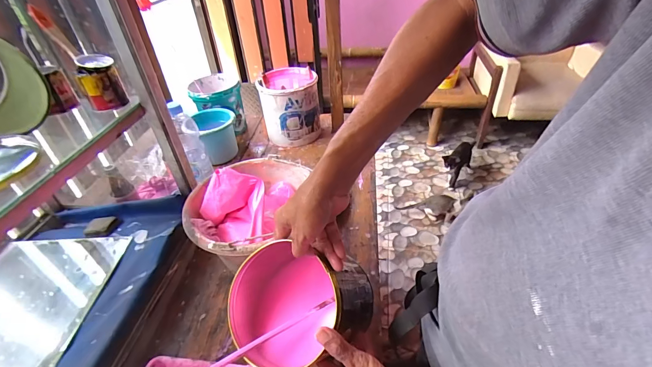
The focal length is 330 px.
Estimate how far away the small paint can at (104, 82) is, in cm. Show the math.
Opposite edges: (89, 54), (110, 109)
Actual span ≈ 9.7 cm
Span in the image = √((110 - 89)² + (109 - 54)²) = 59 px
Depth = focal length · actual span / span in the image = 330 · 9.7 / 59 = 54.3 cm
